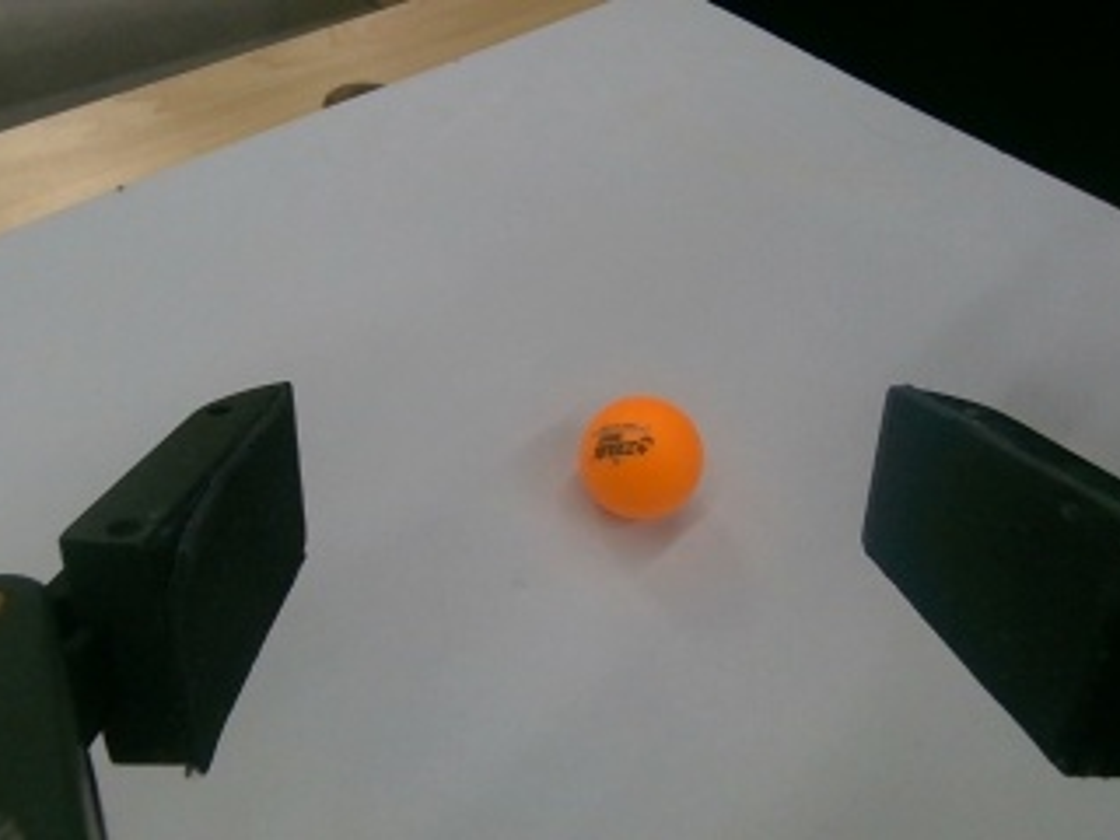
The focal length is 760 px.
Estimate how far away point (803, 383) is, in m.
0.307
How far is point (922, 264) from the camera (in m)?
0.362
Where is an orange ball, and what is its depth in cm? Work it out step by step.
Pixel: (638, 446)
Edge pixels: (579, 458), (701, 458)
Apparent span = 701 - 579 = 122 px
Real span ~ 3.8 cm
Distance = focal length * real span / apparent span = 760 * 3.8 / 122 = 23.7 cm
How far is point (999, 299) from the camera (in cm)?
35.2
